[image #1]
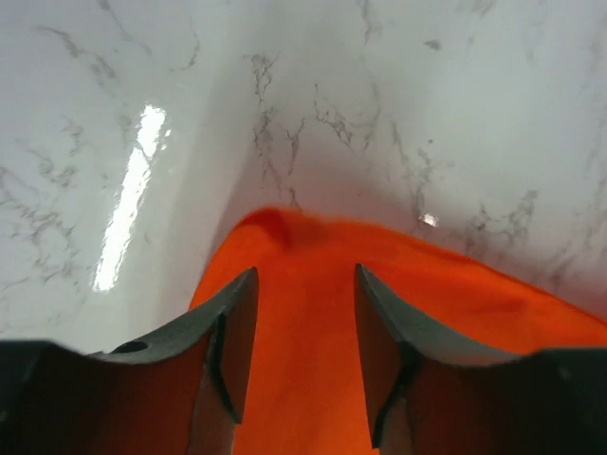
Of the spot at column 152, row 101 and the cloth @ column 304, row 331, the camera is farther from the cloth @ column 304, row 331.
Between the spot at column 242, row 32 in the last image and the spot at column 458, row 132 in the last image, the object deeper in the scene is the spot at column 458, row 132 in the last image.
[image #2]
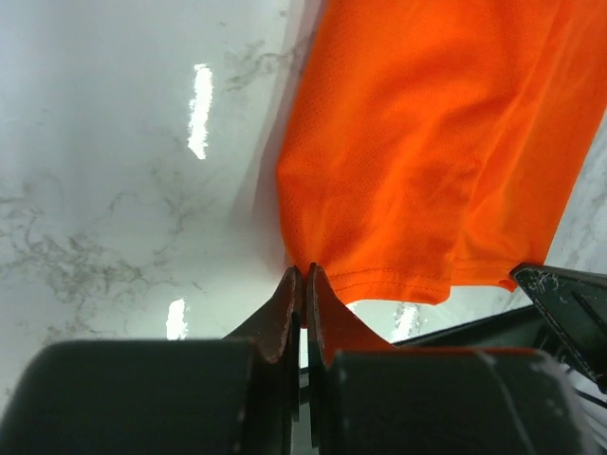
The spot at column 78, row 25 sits 9.3 cm from the camera.
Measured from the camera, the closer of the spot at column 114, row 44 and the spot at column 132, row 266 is the spot at column 114, row 44.
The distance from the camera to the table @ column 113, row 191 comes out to 11.5 cm.
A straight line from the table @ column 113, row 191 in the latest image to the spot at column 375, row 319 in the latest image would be 16.6 cm long.
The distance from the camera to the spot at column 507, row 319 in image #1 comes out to 30.0 cm.
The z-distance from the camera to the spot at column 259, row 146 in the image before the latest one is 23.4 cm.
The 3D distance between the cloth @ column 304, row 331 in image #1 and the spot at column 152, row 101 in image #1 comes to 17.7 cm.
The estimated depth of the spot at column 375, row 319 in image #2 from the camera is 22.7 cm.
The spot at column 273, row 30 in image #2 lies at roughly 11.9 cm from the camera.
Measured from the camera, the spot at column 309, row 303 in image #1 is 26.1 cm away.
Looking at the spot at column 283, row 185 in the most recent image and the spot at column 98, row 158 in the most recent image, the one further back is the spot at column 283, row 185 in the most recent image.
